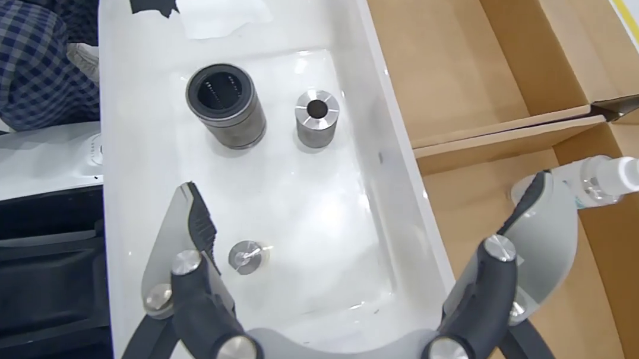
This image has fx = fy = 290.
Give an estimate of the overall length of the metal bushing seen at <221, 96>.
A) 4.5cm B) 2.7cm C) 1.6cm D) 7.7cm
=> D) 7.7cm
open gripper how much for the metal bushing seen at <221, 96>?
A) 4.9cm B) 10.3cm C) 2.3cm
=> A) 4.9cm
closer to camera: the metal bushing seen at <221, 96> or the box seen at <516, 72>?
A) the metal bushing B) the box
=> A) the metal bushing
